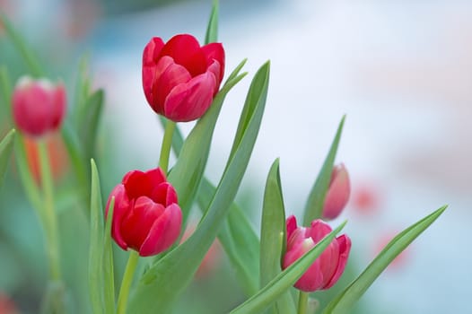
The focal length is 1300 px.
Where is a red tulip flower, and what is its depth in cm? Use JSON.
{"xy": [181, 76], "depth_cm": 86.6}
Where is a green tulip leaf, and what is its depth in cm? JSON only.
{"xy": [231, 232], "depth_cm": 98.7}
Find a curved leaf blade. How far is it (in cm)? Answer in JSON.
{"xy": [322, 181], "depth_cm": 97.3}
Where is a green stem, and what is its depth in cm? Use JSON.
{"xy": [48, 211], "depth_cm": 120.2}
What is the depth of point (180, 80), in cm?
86.5
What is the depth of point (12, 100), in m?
1.21
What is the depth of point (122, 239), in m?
0.86
